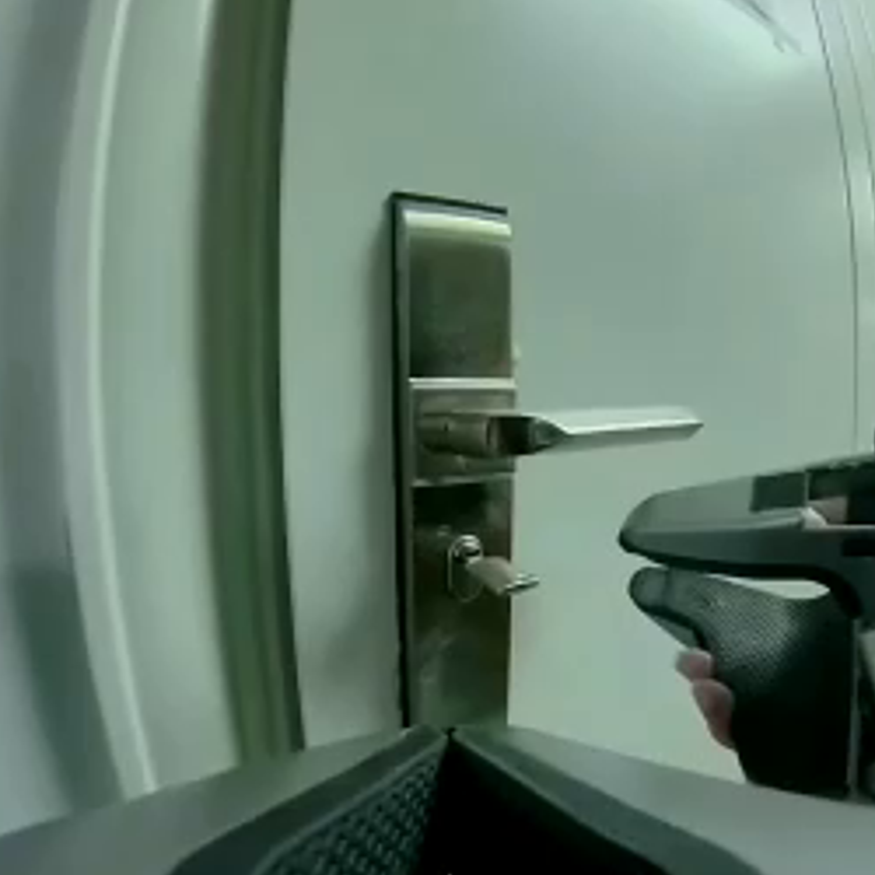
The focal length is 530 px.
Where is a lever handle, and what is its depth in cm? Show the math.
Position in the image: (449, 432)
Edge pixels: (418, 434), (698, 430)
Size in the image = sqrt((698 - 418)^2 + (434 - 430)^2) = 280 px
Physical size ≈ 15.3 cm
Distance = focal length * physical size / size in the image = 530 * 15.3 / 280 = 29.0 cm
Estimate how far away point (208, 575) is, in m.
0.263
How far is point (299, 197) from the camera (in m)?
0.241
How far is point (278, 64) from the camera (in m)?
0.231
